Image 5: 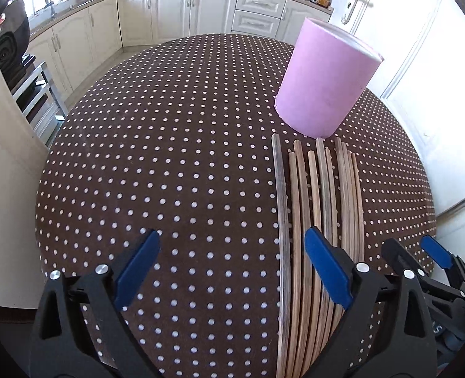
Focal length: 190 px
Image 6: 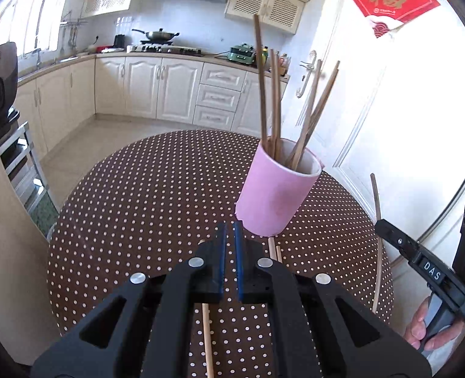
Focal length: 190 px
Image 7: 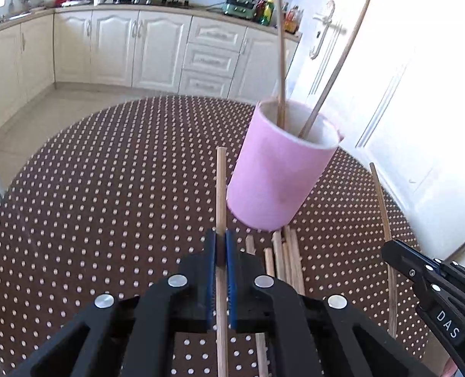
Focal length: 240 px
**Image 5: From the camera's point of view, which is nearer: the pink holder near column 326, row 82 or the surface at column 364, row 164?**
pink holder near column 326, row 82

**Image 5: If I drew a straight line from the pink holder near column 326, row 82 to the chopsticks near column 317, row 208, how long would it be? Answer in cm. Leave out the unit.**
10

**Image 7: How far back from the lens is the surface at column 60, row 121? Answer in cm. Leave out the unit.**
127

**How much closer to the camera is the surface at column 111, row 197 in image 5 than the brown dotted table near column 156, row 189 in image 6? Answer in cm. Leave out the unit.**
13

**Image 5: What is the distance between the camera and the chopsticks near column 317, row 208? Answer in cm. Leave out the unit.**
14

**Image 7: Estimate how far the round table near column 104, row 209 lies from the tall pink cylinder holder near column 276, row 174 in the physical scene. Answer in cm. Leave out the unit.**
16

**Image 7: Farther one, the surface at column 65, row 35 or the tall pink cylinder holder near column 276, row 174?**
surface at column 65, row 35

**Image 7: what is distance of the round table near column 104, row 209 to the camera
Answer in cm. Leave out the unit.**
20

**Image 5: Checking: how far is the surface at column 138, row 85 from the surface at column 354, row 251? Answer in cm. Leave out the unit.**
28

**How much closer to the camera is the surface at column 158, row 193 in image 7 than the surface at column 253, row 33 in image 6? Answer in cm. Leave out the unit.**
133

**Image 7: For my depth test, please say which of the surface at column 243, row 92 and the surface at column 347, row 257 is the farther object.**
surface at column 243, row 92

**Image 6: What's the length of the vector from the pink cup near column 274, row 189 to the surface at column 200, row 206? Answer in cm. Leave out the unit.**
11

